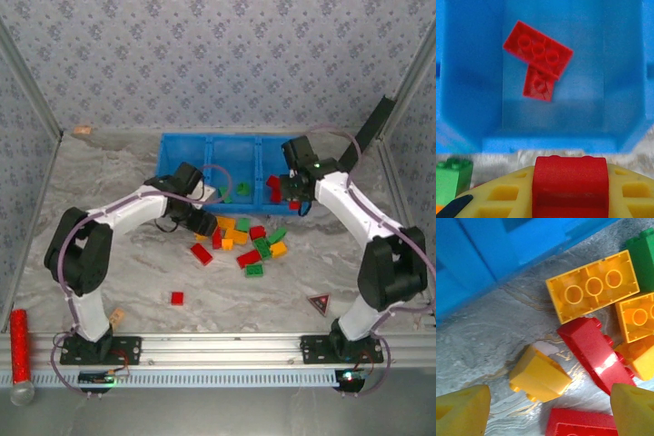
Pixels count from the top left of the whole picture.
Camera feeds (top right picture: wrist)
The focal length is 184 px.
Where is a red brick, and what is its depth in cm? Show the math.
Location: (570, 173)
Endpoints: (532, 186), (608, 186)
Apparent size = 608 - 532 = 76 px
Real size ≈ 2.9 cm
Depth = focal length · real size / apparent size = 184 · 2.9 / 76 = 7.0 cm
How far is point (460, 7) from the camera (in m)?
0.13
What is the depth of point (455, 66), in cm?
13.2
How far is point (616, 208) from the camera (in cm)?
5.5
